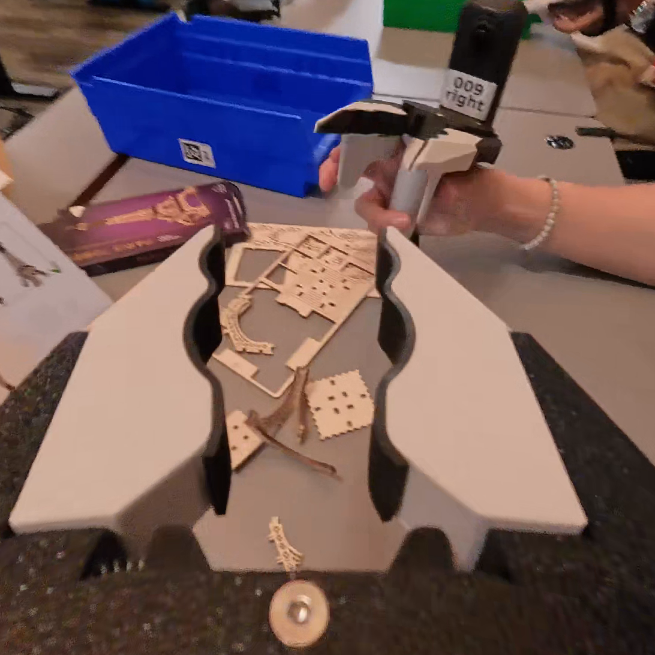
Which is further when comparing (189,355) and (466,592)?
(189,355)

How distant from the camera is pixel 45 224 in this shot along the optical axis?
0.46 metres

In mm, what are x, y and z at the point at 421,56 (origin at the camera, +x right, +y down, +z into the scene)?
(152, -455, 771)

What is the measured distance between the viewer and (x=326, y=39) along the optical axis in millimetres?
571

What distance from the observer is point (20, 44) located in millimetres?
2443

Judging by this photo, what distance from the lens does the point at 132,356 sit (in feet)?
0.28

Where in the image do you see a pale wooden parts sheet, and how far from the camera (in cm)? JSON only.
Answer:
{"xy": [306, 267], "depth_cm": 45.0}

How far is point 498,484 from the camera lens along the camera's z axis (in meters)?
0.07

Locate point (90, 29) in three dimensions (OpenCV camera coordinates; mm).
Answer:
(-1405, -1766, 2600)

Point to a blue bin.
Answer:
(225, 92)

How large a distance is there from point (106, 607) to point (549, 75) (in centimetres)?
88.3

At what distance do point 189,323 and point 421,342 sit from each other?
0.149 feet

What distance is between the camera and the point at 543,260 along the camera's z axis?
18.67 inches

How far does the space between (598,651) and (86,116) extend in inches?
29.30

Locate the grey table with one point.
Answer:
(537, 329)

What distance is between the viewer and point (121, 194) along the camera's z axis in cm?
51.7

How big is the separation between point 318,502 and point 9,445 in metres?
0.27

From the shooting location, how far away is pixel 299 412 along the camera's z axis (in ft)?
1.18

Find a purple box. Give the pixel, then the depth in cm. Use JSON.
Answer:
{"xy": [151, 223], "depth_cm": 46.2}
